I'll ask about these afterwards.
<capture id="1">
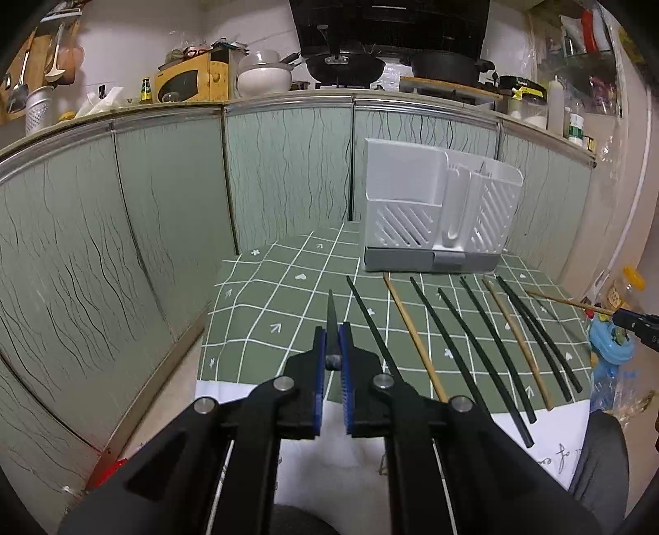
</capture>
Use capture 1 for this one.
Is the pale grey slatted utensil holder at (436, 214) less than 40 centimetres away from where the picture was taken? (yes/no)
Yes.
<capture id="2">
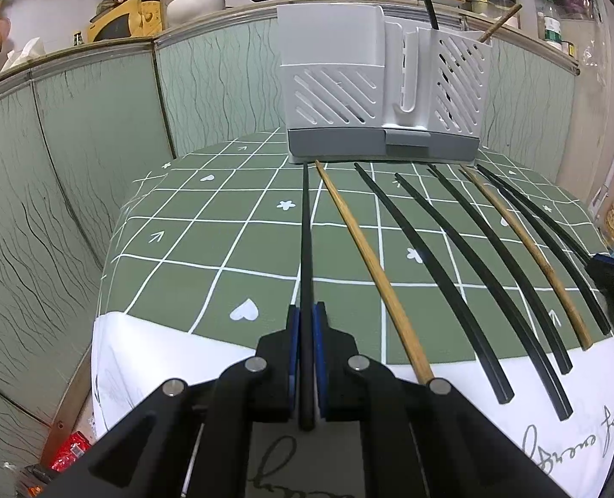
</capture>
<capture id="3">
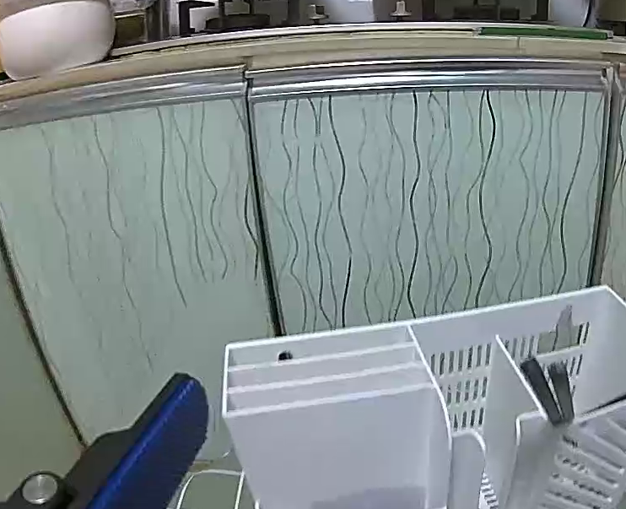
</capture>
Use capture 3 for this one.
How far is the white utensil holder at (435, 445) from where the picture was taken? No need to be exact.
About 24 centimetres from the camera.
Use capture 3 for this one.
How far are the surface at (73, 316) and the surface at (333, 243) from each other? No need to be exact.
Just about 45 centimetres.
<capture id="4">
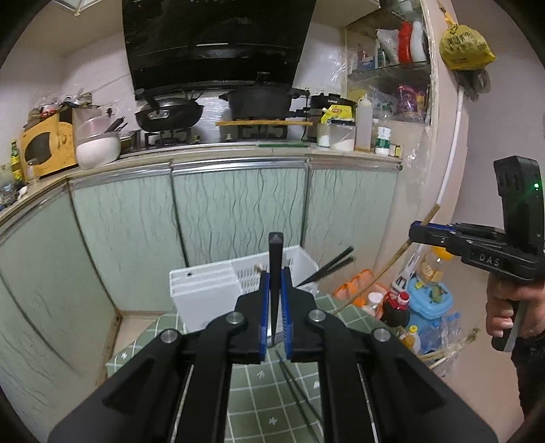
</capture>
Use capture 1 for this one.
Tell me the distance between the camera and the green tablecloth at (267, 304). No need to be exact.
Roughly 31 centimetres from the viewpoint.
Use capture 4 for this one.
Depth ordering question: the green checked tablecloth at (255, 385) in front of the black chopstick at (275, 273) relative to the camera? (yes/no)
No.
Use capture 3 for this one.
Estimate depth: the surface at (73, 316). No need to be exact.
The camera is 79 centimetres from the surface at (73, 316).
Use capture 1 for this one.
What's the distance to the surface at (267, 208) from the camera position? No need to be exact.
I'd estimate 86 centimetres.
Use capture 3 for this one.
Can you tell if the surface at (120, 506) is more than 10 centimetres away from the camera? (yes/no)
No.
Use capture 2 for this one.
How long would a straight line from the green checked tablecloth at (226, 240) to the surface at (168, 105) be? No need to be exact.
It comes to 78 centimetres.
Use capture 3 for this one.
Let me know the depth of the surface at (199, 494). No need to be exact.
About 41 centimetres from the camera.
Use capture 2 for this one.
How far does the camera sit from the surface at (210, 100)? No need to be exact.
66 centimetres or so.
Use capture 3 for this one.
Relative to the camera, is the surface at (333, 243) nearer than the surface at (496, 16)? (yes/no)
Yes.
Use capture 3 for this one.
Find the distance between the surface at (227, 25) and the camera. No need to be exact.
About 84 centimetres from the camera.
